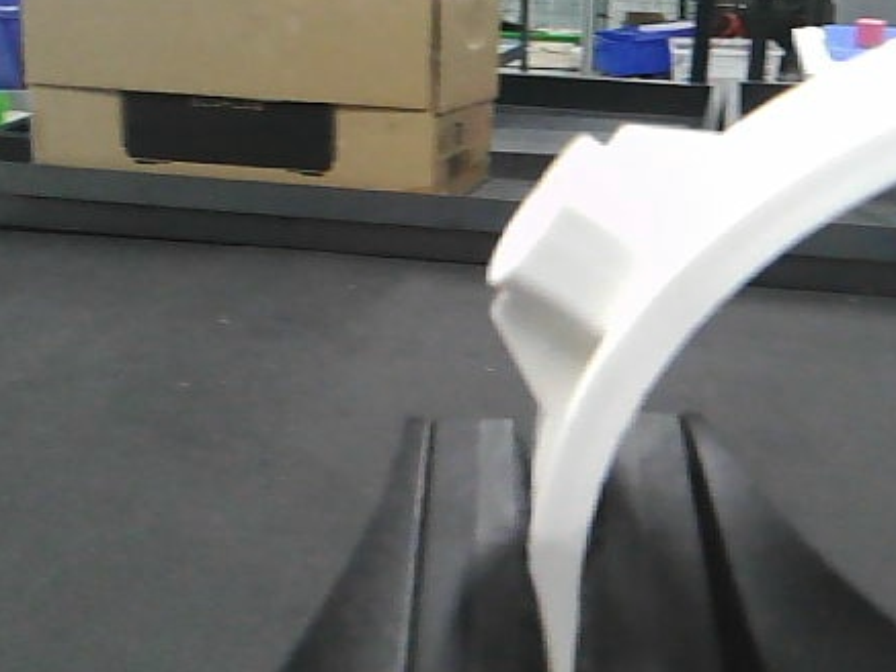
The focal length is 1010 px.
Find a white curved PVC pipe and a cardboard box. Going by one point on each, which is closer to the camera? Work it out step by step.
White curved PVC pipe: pixel (650, 224), depth ≈ 8.7 cm
Cardboard box: pixel (263, 76), depth ≈ 110.2 cm
Compare the depths: 8.7 < 110.2
Closer: white curved PVC pipe
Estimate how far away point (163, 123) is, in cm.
114.0
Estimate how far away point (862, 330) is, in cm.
97.2
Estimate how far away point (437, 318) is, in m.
0.983
